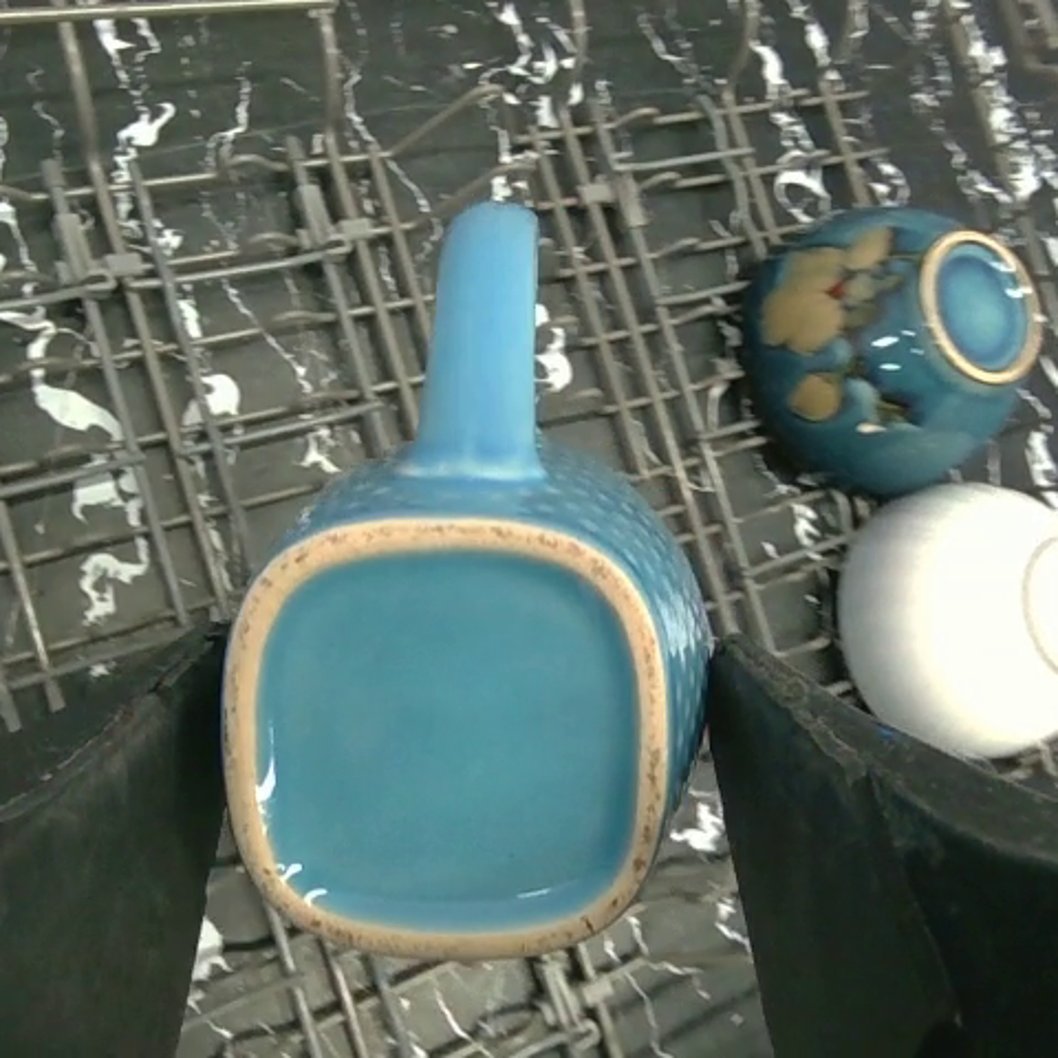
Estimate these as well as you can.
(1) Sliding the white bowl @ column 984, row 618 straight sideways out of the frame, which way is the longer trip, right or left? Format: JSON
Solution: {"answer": "left"}
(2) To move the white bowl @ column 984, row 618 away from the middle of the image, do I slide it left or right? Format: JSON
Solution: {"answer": "right"}
